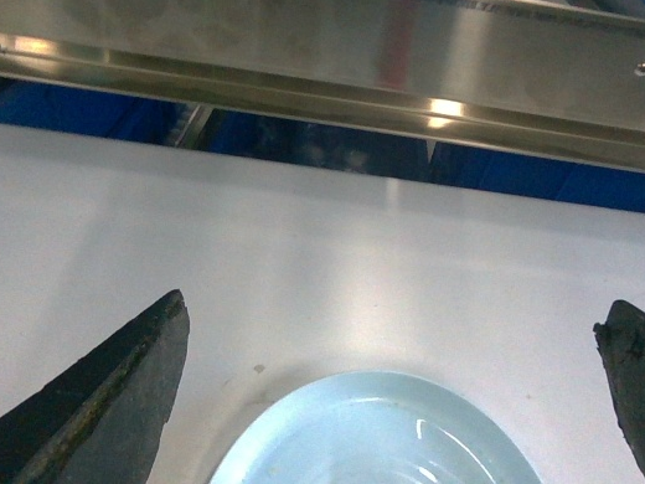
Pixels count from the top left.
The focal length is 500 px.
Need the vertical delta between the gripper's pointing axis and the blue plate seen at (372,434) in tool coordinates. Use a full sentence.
In the gripper frame, the vertical correction needed to align with the blue plate seen at (372,434) is 18.2 centimeters down.
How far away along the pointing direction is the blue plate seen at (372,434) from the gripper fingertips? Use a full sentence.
Along where the gripper points, the separation between its tips and the blue plate seen at (372,434) is 9.5 centimeters.
